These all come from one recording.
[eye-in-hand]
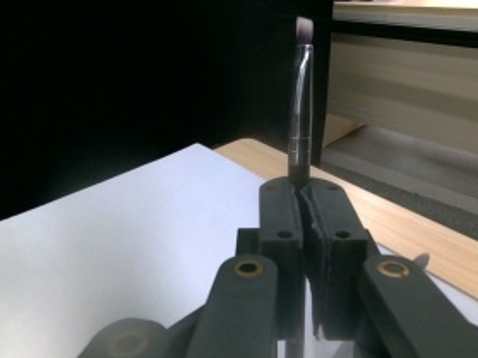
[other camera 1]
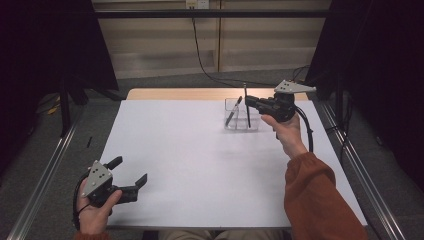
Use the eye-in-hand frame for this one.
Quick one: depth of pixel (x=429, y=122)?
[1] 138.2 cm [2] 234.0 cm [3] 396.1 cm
1

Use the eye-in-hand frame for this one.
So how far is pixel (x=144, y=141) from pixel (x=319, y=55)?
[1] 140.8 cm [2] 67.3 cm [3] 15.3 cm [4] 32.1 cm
2

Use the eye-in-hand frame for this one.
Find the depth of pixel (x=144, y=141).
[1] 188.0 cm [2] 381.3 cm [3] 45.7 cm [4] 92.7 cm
4

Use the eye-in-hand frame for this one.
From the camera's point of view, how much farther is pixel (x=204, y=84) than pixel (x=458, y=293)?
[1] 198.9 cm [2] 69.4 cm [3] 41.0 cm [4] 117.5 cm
2

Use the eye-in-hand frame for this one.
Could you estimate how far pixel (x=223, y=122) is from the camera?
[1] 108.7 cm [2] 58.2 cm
1

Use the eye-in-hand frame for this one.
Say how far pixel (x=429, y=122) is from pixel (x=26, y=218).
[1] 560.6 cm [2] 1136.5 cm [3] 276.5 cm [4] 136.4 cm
4

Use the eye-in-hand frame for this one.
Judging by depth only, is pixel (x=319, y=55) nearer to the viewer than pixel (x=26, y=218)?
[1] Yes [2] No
2

